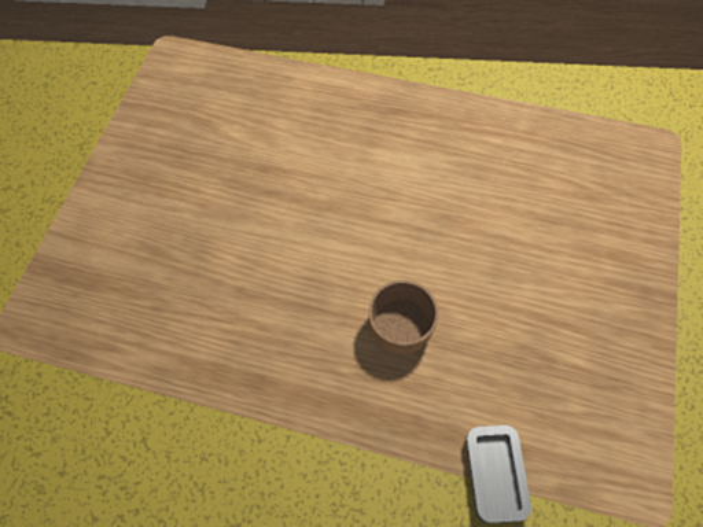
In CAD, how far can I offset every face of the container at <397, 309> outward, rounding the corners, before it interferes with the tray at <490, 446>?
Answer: 0.083 m.
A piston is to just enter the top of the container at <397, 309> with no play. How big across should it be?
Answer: 0.057 m.
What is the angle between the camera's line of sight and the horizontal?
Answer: 63 deg.
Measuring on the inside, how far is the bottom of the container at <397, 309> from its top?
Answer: 0.034 m.
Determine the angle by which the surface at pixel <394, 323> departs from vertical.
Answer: 90 deg.
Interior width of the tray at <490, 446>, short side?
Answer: 0.029 m.
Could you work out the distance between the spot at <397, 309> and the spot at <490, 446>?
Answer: 0.148 m.
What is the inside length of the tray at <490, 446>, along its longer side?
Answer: 0.061 m.
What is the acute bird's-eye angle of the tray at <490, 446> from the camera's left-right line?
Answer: 87 deg.
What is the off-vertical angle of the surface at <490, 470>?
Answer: 90 deg.
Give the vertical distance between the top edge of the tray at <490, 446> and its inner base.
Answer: 0.008 m.
